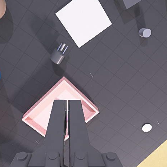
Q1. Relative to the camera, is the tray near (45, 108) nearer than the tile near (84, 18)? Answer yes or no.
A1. no

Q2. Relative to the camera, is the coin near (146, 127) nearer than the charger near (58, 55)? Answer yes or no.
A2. no

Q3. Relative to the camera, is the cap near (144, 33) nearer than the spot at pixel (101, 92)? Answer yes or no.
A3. yes

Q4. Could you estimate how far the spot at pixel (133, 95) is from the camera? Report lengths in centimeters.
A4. 41.8 cm

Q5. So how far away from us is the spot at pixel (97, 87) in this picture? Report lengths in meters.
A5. 0.398 m

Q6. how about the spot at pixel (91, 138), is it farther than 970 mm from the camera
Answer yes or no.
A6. no

